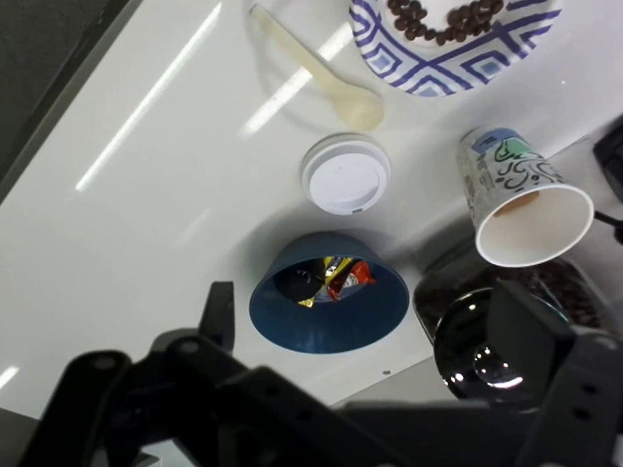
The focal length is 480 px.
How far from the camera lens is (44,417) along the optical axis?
0.289 feet

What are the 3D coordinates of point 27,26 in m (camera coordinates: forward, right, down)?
(1.100, -0.683, -0.499)

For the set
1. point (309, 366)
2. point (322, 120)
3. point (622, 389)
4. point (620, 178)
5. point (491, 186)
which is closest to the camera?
point (622, 389)

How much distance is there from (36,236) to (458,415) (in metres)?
0.550

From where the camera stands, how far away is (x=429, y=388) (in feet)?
2.614

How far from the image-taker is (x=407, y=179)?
1.651 ft

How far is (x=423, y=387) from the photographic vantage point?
796mm

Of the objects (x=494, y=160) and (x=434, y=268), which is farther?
(x=434, y=268)

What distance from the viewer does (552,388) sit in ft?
0.314

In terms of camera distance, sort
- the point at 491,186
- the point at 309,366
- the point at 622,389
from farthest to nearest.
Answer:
the point at 309,366, the point at 491,186, the point at 622,389

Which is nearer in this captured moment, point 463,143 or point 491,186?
point 491,186

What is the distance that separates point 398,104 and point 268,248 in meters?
0.225

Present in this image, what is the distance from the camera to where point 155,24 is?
1.214 ft

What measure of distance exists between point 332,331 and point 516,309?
0.488 meters

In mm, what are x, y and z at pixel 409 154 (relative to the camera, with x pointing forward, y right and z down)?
(480, 96, -78)

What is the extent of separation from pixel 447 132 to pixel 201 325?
391 mm

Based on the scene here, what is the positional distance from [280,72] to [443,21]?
137 millimetres

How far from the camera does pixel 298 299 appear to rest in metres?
0.596

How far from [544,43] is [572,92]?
61 millimetres

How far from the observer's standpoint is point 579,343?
0.121m

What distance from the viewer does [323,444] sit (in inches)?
2.97

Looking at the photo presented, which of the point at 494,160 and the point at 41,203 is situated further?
the point at 41,203

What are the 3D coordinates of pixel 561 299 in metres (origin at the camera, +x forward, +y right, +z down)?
(0.498, 0.249, 0.066)
